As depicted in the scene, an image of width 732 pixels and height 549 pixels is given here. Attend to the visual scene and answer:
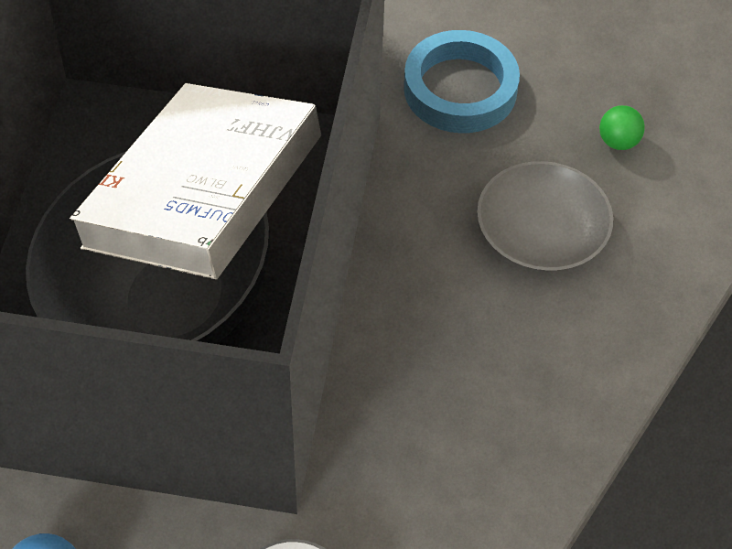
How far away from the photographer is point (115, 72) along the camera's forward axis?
1.31 m

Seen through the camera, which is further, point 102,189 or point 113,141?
point 113,141

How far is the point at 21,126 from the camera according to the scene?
48.37 inches

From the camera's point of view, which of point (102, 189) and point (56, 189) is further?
point (56, 189)

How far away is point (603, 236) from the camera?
48.19 inches

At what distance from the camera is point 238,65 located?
50.38 inches

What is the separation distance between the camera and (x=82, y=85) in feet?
4.36

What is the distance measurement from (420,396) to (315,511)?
0.426ft

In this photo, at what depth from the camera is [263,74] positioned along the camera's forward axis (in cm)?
128.4

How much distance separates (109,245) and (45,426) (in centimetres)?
14.1

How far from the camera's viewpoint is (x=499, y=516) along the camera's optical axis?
1.10 m

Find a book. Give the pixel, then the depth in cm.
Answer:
[198, 179], 108.2 cm

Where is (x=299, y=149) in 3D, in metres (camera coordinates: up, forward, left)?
(0.097, 1.122, 0.052)

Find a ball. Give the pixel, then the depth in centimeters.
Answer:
(621, 127), 127.0 centimeters

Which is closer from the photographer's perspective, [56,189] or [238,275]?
[238,275]

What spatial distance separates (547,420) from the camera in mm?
1144

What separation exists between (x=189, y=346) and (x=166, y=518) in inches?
8.80

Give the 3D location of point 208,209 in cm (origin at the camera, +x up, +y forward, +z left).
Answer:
(4.8, 105.5, 11.5)

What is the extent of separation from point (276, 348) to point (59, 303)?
0.18 m
